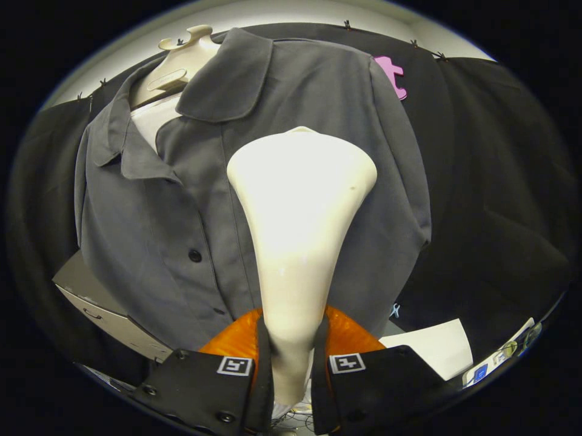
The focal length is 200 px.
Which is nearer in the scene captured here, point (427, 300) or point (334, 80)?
point (334, 80)

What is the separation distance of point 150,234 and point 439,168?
99.6 centimetres

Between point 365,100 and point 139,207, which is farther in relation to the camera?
point 139,207

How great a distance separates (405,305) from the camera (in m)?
0.979

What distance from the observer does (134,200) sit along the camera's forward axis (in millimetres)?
169

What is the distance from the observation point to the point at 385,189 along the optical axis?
150mm

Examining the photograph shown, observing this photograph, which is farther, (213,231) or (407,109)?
(407,109)

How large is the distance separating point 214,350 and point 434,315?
4.242 feet

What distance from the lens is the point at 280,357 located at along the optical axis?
9.3 cm

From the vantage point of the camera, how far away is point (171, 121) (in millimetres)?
134

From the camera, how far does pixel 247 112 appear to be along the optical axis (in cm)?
13.7

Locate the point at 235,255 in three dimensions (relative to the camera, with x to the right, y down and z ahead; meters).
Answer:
(-0.055, 0.043, 0.187)

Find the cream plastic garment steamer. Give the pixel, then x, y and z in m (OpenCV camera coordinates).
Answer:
(299, 243), at (0.004, 0.015, 0.102)

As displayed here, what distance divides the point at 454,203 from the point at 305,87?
909mm

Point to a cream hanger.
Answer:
(180, 57)

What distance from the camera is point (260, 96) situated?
134mm

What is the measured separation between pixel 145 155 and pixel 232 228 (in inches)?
4.69

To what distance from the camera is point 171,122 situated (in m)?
0.134

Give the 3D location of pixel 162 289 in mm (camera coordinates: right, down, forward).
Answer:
(-179, 111, 216)

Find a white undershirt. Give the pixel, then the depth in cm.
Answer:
(157,118), 13.7 cm

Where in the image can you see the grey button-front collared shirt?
[190,200]
